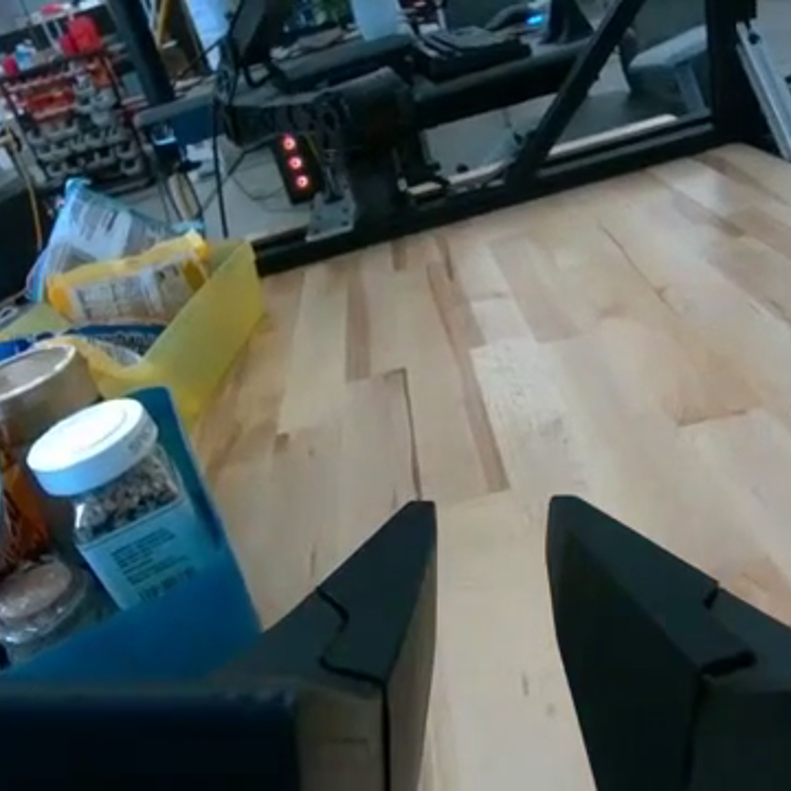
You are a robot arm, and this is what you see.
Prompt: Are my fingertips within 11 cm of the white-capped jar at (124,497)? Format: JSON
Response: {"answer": false}

